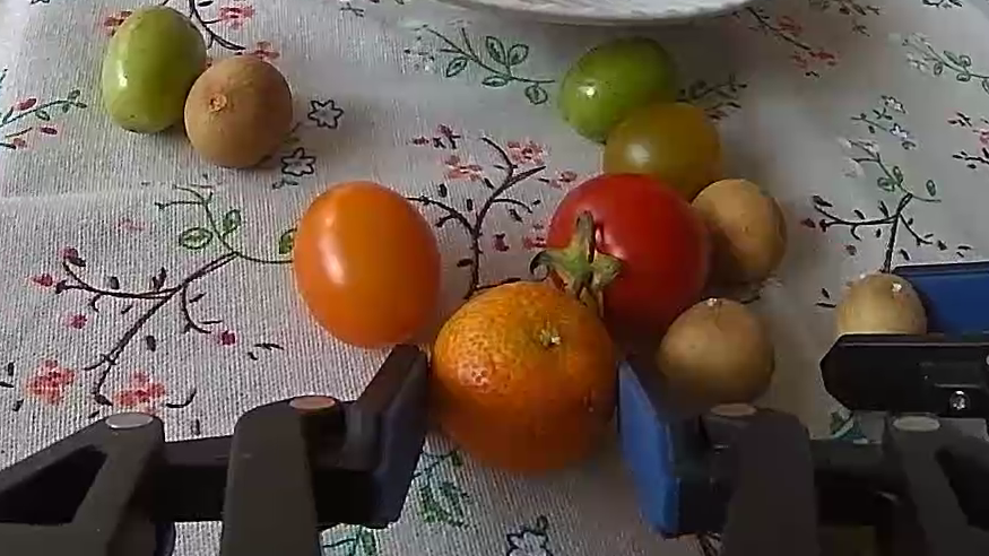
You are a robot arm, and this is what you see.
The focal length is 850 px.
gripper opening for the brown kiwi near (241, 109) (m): 0.027
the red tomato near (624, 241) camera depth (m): 0.173
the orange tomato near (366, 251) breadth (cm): 2.9
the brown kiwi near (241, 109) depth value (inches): 7.4
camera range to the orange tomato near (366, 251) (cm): 16.2
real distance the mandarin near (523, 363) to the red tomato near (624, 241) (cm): 4.2
